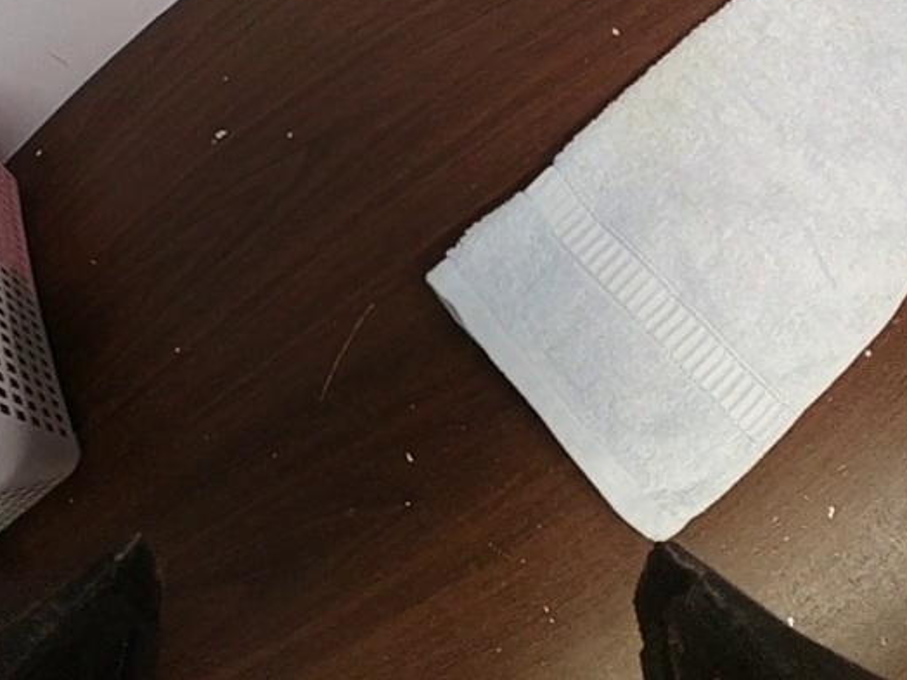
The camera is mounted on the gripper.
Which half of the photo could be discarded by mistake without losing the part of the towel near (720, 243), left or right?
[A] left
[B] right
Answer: [A]
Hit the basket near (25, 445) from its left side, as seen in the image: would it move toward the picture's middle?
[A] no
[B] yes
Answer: [B]
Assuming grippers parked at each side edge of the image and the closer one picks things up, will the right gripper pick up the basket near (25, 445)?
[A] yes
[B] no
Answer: [B]
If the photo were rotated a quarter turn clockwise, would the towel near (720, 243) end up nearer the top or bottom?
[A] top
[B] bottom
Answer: [B]
